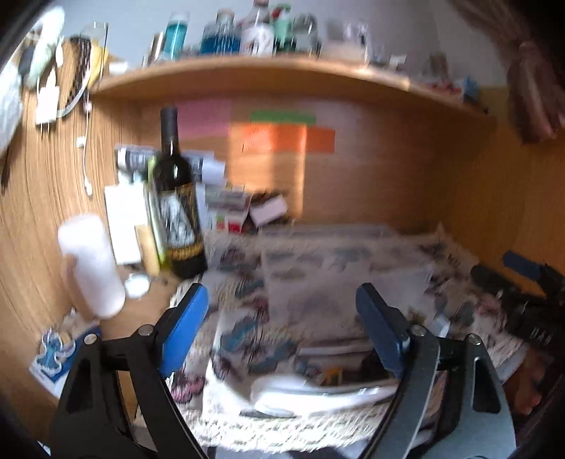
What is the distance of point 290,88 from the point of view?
0.330 meters

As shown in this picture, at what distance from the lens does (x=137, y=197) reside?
12.76 inches

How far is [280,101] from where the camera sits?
16.13 inches

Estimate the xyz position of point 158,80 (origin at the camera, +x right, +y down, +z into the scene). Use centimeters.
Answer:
(-18.5, -22.0, 22.8)

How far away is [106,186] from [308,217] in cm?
45.0

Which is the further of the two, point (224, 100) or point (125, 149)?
point (224, 100)

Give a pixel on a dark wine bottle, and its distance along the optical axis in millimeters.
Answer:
(177, 205), 293 millimeters

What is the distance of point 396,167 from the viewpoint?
1.592 ft

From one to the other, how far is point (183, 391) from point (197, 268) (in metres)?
0.222

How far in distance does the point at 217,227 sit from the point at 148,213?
134 mm

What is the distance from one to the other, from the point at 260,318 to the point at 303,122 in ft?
1.294

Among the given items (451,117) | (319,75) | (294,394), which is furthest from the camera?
(451,117)

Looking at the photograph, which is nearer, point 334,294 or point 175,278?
point 334,294

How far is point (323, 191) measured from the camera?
501 millimetres

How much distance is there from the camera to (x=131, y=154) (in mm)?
302

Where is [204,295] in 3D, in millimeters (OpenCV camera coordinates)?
(-42, 36, 109)

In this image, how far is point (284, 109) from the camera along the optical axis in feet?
1.374

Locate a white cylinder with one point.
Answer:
[90,265]

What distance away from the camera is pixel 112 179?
31.4cm
